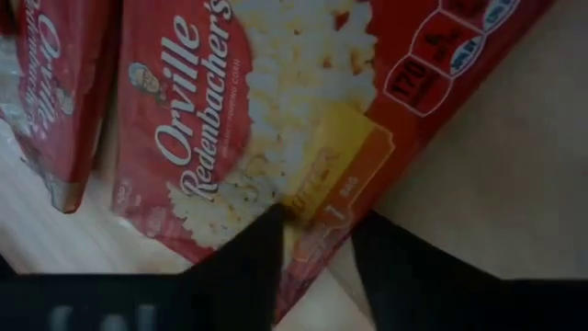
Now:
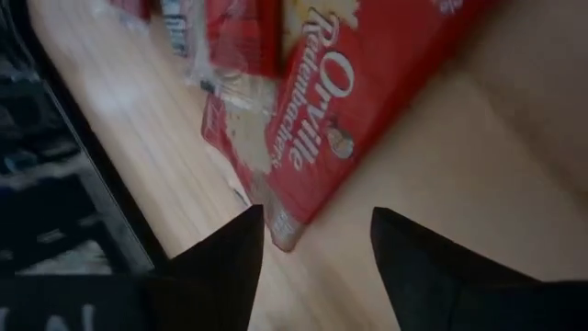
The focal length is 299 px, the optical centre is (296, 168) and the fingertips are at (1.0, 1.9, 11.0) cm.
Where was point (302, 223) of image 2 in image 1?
[65, 181]
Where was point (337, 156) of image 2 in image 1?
[65, 113]
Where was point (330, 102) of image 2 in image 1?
[52, 64]
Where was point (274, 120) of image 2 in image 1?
[22, 82]
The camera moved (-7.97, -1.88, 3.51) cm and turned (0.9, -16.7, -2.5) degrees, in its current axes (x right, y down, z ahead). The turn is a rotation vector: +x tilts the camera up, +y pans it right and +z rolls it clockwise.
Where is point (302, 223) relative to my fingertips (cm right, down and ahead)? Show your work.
In image 1: (65, 181)
Lens distortion: small
With the camera's turn undone = (65, 181) rotated by (-0.9, 16.7, 2.5) degrees = (181, 177)
Disparity in x = 181 - 302 = -121 px
Pixels from centre = 181 - 296 = -115 px
Depth = (focal length * move right - pixels from centre * move ahead) / disparity = (299 * (-7.97) - (-115) * 3.51) / (-121) = (-2383.03 - (-403.65)) / (-121) = -1979.38 / (-121) = 16.4 cm
Right of the camera = (x - centre x) * depth / focal length = (302 - 296) * 16.4 / 299 = 0.3 cm
Down from the camera = (y - centre y) * depth / focal length = (223 - 168) * 16.4 / 299 = 3.0 cm
Offset = (right, down, depth) - fingertips = (0.3, 3.0, 16.4) - (1.0, 1.9, 11.0) = (-0.7, 1.1, 5.4) cm
Between the fingers? no
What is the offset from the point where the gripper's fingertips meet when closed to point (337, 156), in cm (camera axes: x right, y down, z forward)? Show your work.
In image 1: (65, 113)
Lens distortion: small
With the camera's turn undone = (65, 113) rotated by (-0.9, 16.7, 2.5) degrees = (184, 119)
Disparity in x = 184 - 337 = -153 px
Pixels from centre = 184 - 296 = -112 px
Depth = (focal length * move right - pixels from centre * move ahead) / disparity = (299 * (-7.97) - (-112) * 3.51) / (-153) = (-2383.03 - (-393.12)) / (-153) = -1989.91 / (-153) = 13.0 cm
Right of the camera = (x - centre x) * depth / focal length = (337 - 296) * 13.0 / 299 = 1.8 cm
Down from the camera = (y - centre y) * depth / focal length = (156 - 168) * 13.0 / 299 = -0.5 cm
Offset = (right, down, depth) - fingertips = (1.8, -0.5, 13.0) - (1.0, 1.9, 11.0) = (0.8, -2.4, 2.0) cm
Between the fingers? no
